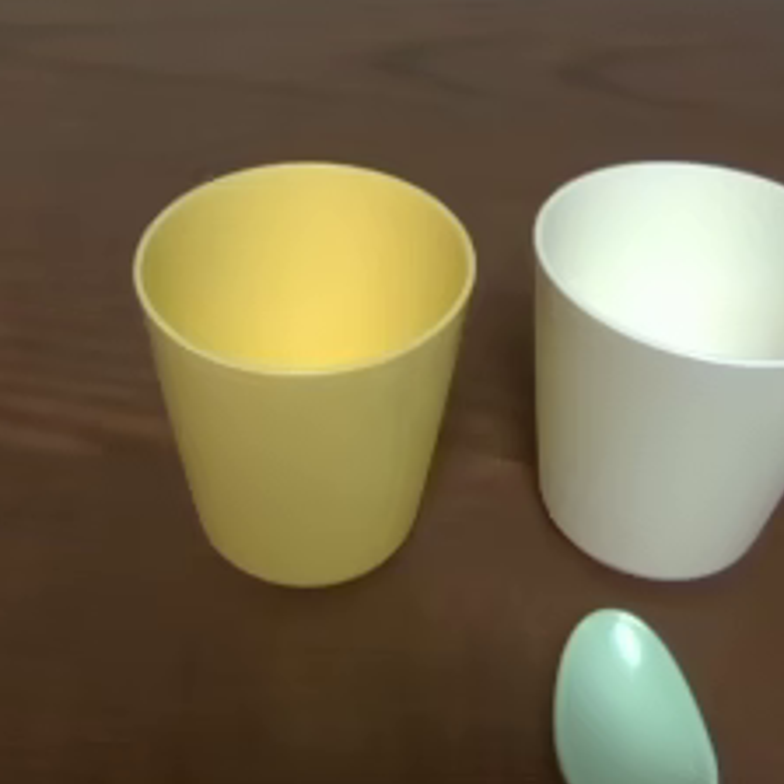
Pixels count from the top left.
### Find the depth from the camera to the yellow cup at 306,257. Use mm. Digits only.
293

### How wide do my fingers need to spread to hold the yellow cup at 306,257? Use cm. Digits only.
6.6

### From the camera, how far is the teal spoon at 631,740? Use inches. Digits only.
9.4

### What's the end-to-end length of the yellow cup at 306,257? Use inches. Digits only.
4.0

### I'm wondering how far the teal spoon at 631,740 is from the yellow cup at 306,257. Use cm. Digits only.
13.5

